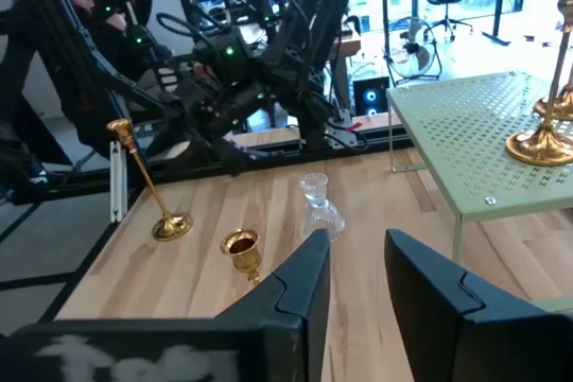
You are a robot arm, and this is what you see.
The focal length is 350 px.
Distance the end effector must still advance to draw even with the matt pale-green perforated metal stand @ (458,115)?
~354 mm

fingertips to the short gold candlestick @ (240,243), forward component along the gripper's pointing direction only?
~164 mm

Left or right: which way must the jaws travel to line up with the matt pale-green perforated metal stand @ (458,115)?
right

How far is the short gold candlestick @ (240,243) displaced sideways from the gripper fingers?
88 mm left

